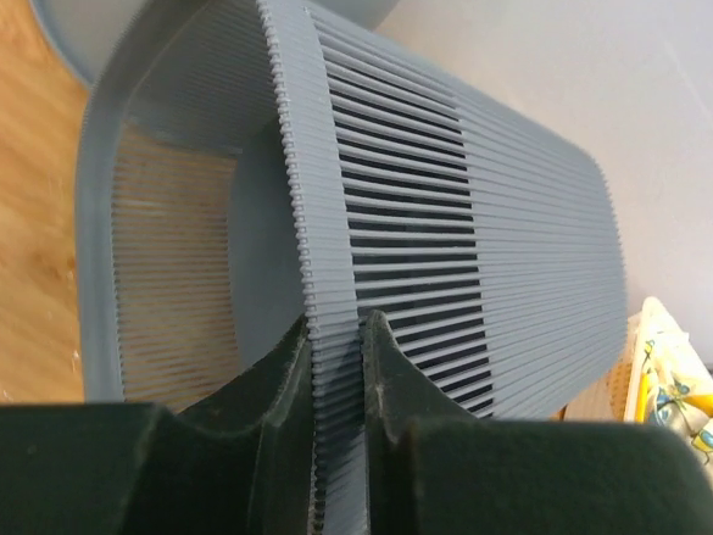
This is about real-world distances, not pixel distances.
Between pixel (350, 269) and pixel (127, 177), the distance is 22 centimetres.
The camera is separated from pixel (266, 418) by 7 centimetres.
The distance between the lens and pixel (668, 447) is 3 centimetres.
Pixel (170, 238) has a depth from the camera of 32 centimetres.
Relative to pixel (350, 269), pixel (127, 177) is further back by 16 centimetres.
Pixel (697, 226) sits 56 centimetres from the camera.
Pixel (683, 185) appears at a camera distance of 53 centimetres.
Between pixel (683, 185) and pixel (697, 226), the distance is 6 centimetres.
